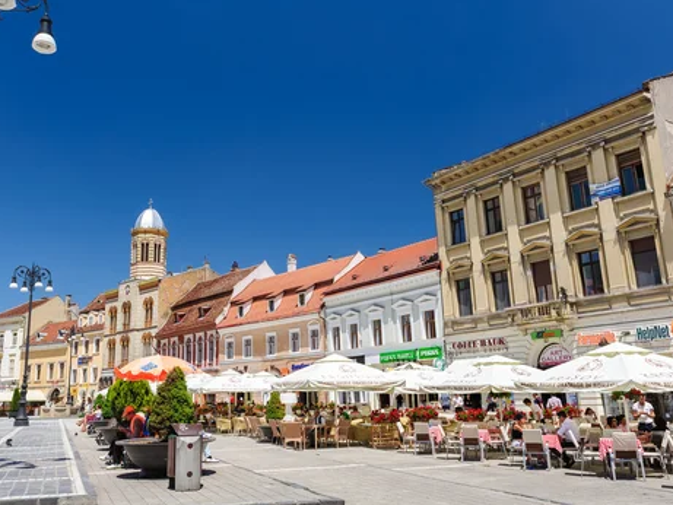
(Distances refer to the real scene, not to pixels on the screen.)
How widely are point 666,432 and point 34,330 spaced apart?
7242 centimetres

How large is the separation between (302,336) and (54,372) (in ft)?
130

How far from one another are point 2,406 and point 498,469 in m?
64.2

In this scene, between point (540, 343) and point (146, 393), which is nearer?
point (146, 393)

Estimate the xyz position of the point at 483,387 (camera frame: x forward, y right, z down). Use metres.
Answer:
(18.12, 4.10, 3.77)

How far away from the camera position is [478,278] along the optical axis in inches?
1135

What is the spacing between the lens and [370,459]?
16.6 metres

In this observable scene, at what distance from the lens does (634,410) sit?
18922 mm

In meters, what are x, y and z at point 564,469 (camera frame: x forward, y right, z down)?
(14.19, 4.92, 4.70)

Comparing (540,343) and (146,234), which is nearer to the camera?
(540,343)

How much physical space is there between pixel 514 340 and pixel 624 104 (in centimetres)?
1009

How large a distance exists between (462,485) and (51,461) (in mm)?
8305

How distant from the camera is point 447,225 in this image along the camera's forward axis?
31.0m

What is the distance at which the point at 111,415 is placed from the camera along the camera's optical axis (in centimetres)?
2076

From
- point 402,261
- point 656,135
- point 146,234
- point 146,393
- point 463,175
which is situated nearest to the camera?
point 146,393

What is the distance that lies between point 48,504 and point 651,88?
2339 cm

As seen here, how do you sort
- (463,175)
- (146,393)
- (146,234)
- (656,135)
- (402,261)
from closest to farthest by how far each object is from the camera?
(146,393)
(656,135)
(463,175)
(402,261)
(146,234)

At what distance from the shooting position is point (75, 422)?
134 feet

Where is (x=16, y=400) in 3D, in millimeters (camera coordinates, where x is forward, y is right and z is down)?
(59514, -30704, 14252)

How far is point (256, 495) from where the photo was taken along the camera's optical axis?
9156mm

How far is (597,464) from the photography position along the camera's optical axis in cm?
1485

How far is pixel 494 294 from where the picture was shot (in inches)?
1119

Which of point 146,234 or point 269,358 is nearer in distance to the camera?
point 269,358
